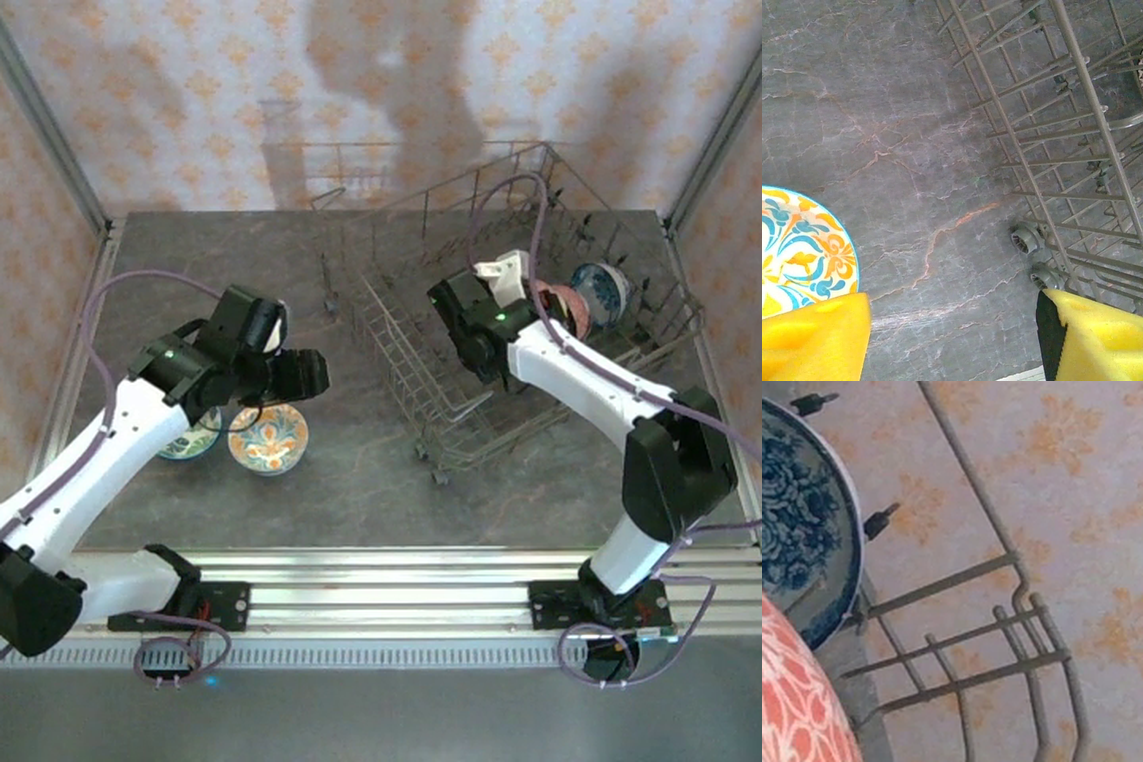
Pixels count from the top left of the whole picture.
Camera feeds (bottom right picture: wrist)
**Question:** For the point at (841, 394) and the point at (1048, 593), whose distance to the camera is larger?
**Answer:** the point at (841, 394)

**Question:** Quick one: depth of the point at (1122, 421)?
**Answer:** 47.2 centimeters

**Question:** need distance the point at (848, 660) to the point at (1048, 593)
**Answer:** 14.2 centimeters

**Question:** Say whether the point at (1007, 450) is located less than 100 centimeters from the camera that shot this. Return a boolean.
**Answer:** true

